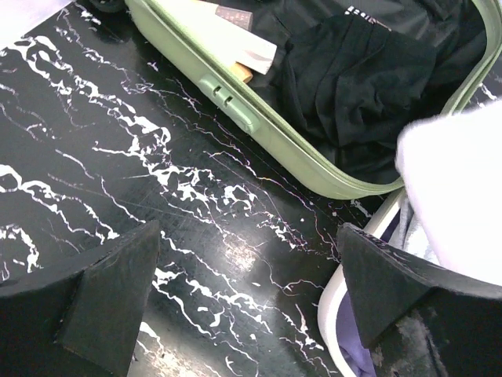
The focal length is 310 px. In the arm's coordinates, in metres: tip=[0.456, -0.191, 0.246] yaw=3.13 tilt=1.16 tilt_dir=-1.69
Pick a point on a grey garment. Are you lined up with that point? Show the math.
Grey garment: at (409, 237)
Going straight down, the gripper lands at: (203, 260)
Gap right in the picture ≈ 0.217 m
Gap up in the picture ≈ 0.025 m
Picture right, in the arm's axes = (cos(yaw), sin(yaw)) = (cos(3.13), sin(3.13)) = (-1.000, 0.012)
Picture up, in the arm's axes = (-sin(yaw), cos(yaw)) = (-0.012, -1.000)
Move = gap right · picture right + gap up · picture up = 0.217 · (-1.000, 0.012) + 0.025 · (-0.012, -1.000) = (-0.217, -0.022) m
Target = tip + move = (0.456, -0.191) + (-0.217, -0.022) = (0.239, -0.213) m
Length of the move = √((-0.217)² + (-0.022)²) = 0.218 m
Lined up (within 0.02 m)? 0.218 ≥ 0.02, so no
